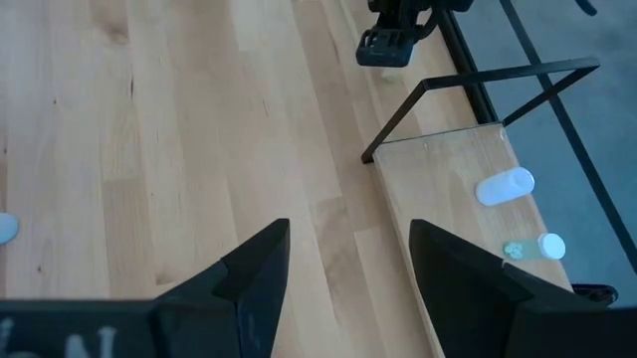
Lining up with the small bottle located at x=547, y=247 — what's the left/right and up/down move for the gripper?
231 mm right / 130 mm down
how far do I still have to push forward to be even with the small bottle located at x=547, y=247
195 mm
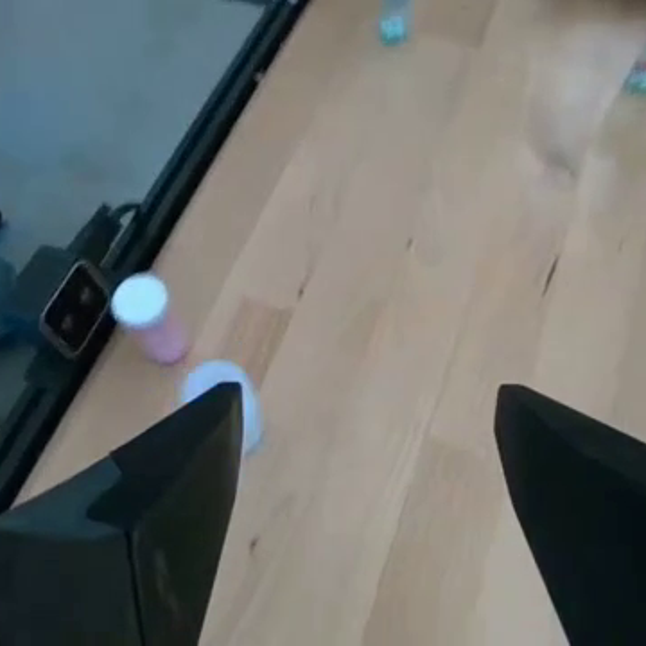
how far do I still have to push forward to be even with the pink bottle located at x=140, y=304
172 mm
